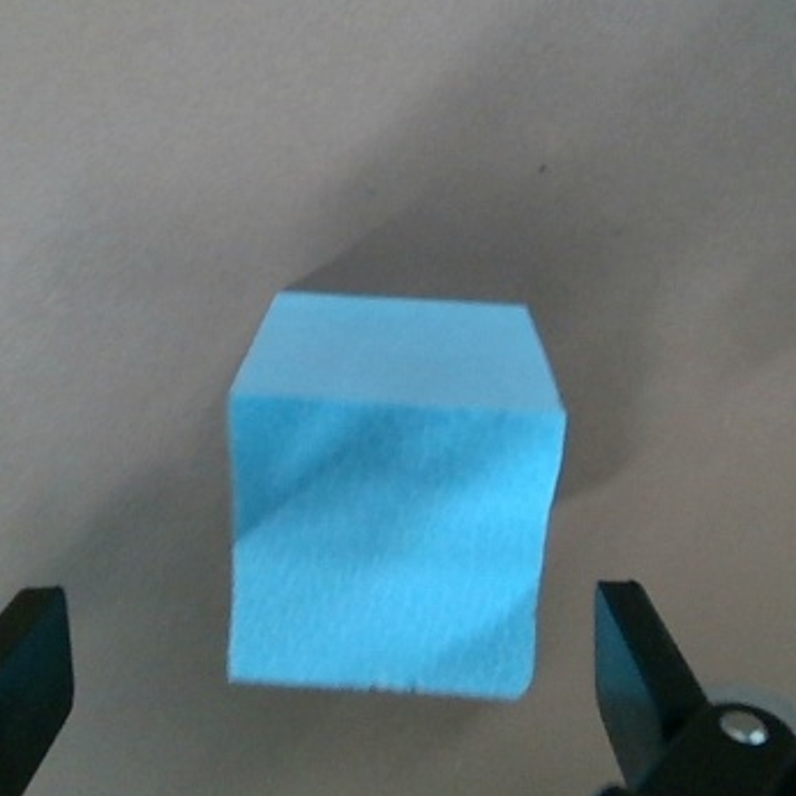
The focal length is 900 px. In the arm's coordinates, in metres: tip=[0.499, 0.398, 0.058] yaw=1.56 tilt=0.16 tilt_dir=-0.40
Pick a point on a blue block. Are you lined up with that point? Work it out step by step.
Blue block: pixel (393, 513)
Going straight down, the gripper lands at: (334, 600)
Offset right in the picture: about 0.012 m
Offset up in the picture: about 0.026 m
Picture right, in the arm's axes = (cos(yaw), sin(yaw)) = (cos(1.56), sin(1.56)) = (0.011, 1.000)
Picture up, in the arm's axes = (-sin(yaw), cos(yaw)) = (-1.000, 0.011)
Move = offset right * picture right + offset up * picture up = 0.012 * (0.011, 1.000) + 0.026 * (-1.000, 0.011) = (-0.026, 0.012) m
Target = tip + move = (0.499, 0.398) + (-0.026, 0.012) = (0.473, 0.410) m
Distance to move = sqrt((-0.026)^2 + 0.012^2) = 0.029 m
Lined up (within 0.02 m)? 0.029 >= 0.02, so no
